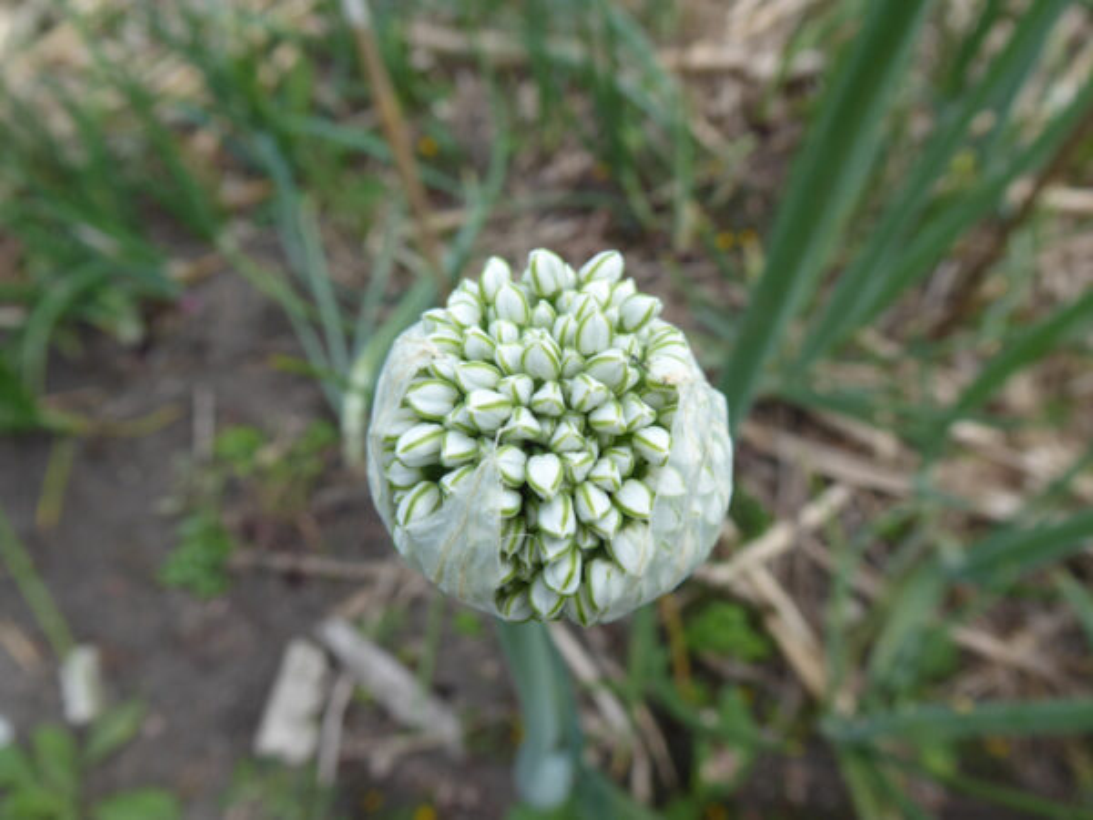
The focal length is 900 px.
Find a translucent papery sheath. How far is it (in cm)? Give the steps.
Location: (551, 449)
Opposite edges: (401, 336), (700, 562)
Apparent size = sqrt((700 - 401)^2 + (562 - 336)^2) = 375 px
True size ≈ 4.7 cm
Depth = focal length * true size / apparent size = 900 * 4.7 / 375 = 11.3 cm
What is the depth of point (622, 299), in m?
0.121
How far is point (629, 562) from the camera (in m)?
0.111
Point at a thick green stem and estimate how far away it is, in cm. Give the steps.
Location: (541, 715)
Opposite edges: (529, 622), (556, 806)
Apparent size = sqrt((556 - 529)^2 + (806 - 622)^2) = 186 px
True size ≈ 3.4 cm
Depth = focal length * true size / apparent size = 900 * 3.4 / 186 = 16.5 cm
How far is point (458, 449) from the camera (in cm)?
11.0
